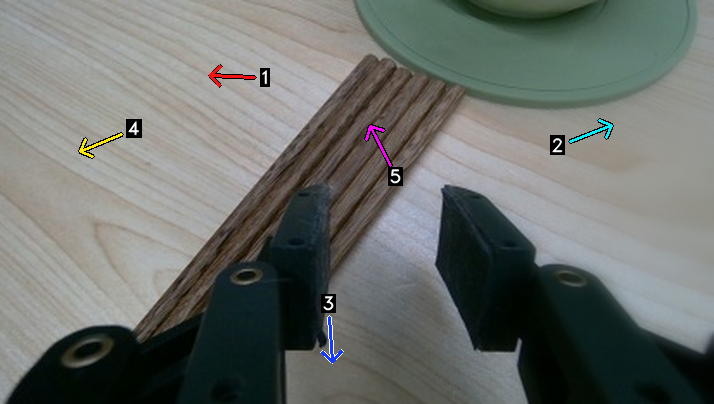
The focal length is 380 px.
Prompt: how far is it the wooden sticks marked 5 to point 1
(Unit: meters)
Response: Roughly 0.076 metres

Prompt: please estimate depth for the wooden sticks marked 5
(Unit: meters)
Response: Roughly 0.141 metres

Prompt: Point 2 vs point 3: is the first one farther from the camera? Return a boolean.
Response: True

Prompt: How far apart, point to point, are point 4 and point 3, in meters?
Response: Roughly 0.124 metres

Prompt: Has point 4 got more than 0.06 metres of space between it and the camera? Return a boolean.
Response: True

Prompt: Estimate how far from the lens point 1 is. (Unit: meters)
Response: Roughly 0.161 metres

